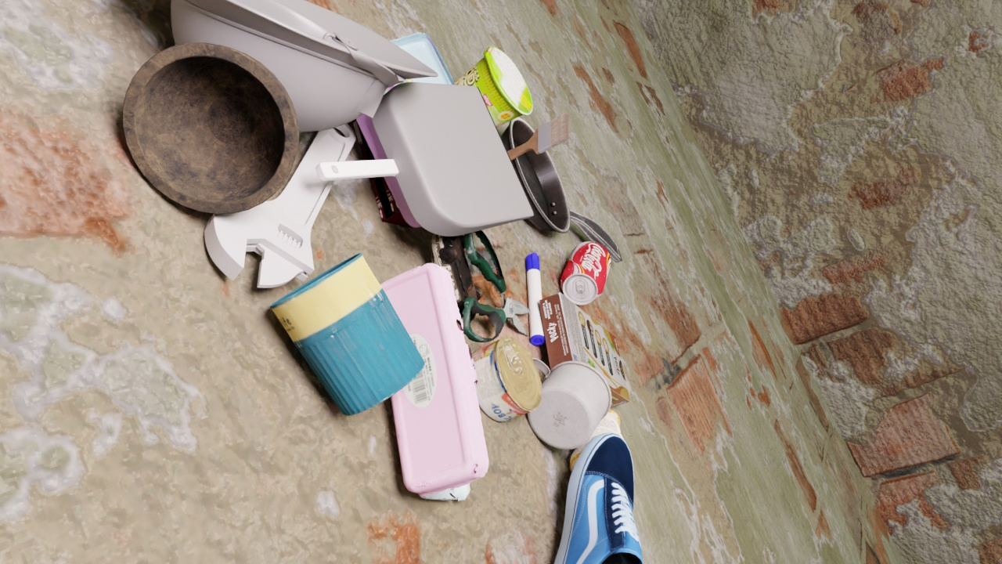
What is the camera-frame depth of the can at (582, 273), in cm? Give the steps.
Edge pixels: (595, 241), (576, 305)
True size across the view ≈ 9.8 cm
Size in the image = sqrt((595 - 576)^2 + (305 - 241)^2) = 67 px
Focal length ≈ 720 px
Distance from the camera = focal length * true size / size in the image = 720 * 9.8 / 67 = 105.3 cm
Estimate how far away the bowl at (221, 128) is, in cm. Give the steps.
Edge pixels: (122, 128), (298, 128)
True size across the view ≈ 13.2 cm
Size in the image = 298 - 122 = 176 px
Distance from the camera = focal length * true size / size in the image = 720 * 13.2 / 176 = 54.0 cm
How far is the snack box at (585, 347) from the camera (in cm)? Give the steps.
Edge pixels: (542, 299), (627, 401)
True size across the view ≈ 17.9 cm
Size in the image = sqrt((627 - 542)^2 + (401 - 299)^2) = 133 px
Distance from the camera = focal length * true size / size in the image = 720 * 17.9 / 133 = 96.9 cm
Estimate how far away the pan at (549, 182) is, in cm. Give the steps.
Edge pixels: (513, 120), (615, 262)
True size across the view ≈ 27.5 cm
Size in the image = sqrt((615 - 513)^2 + (262 - 120)^2) = 175 px
Distance from the camera = focal length * true size / size in the image = 720 * 27.5 / 175 = 113.1 cm
